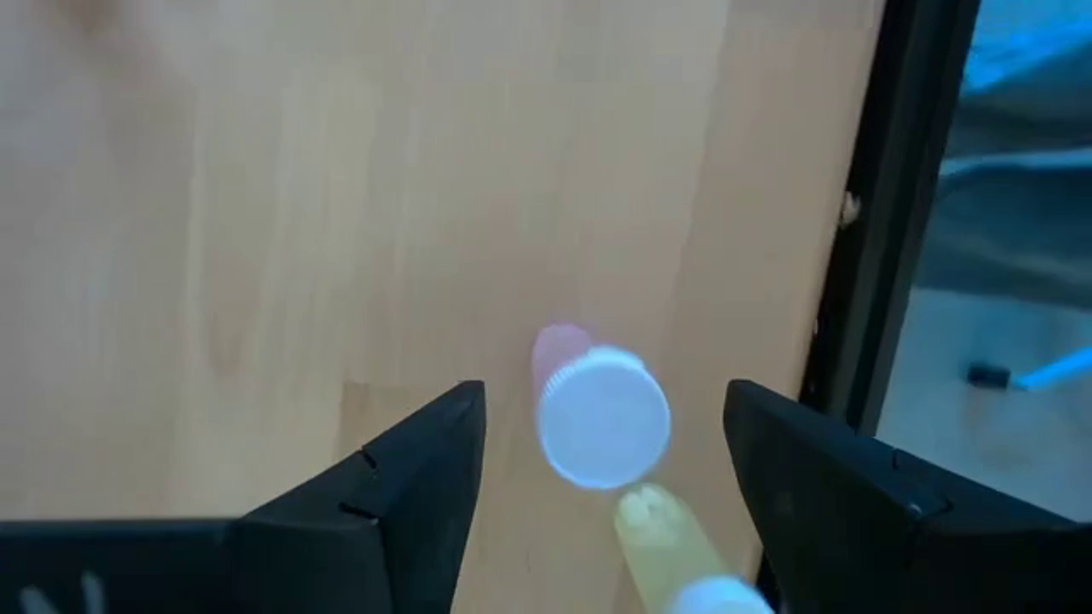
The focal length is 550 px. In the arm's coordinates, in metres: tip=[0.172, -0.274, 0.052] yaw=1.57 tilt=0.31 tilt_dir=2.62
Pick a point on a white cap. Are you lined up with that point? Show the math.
White cap: pixel (598, 415)
Going straight down, the gripper lands at: (599, 406)
Error right in the picture ≈ 0.000 m
Error up in the picture ≈ -0.002 m
Picture right, in the arm's axes = (cos(yaw), sin(yaw)) = (cos(1.57), sin(1.57)) = (0.001, 1.000)
Picture up, in the arm's axes = (-sin(yaw), cos(yaw)) = (-1.000, 0.001)
Move = error right * picture right + error up * picture up = 0.000 * (0.001, 1.000) + (-0.002) * (-1.000, 0.001) = (0.002, 0.000) m
Goal = tip + move = (0.172, -0.274) + (0.002, 0.000) = (0.174, -0.274) m
Distance to move = sqrt(0.002^2 + 0.000^2) = 0.002 m
Lined up (within 0.02 m)? 0.002 < 0.02, so yes
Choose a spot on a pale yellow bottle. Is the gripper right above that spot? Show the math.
Pale yellow bottle: pixel (674, 544)
Going straight down, the gripper lands at: (599, 406)
Error right in the picture ≈ 0.026 m
Error up in the picture ≈ -0.044 m
Picture right, in the arm's axes = (cos(yaw), sin(yaw)) = (cos(1.57), sin(1.57)) = (0.001, 1.000)
Picture up, in the arm's axes = (-sin(yaw), cos(yaw)) = (-1.000, 0.001)
Move = error right * picture right + error up * picture up = 0.026 * (0.001, 1.000) + (-0.044) * (-1.000, 0.001) = (0.044, 0.026) m
Goal = tip + move = (0.172, -0.274) + (0.044, 0.026) = (0.216, -0.248) m
Distance to move = sqrt(0.044^2 + 0.026^2) = 0.051 m
Lined up (within 0.02 m)? 0.051 >= 0.02, so no
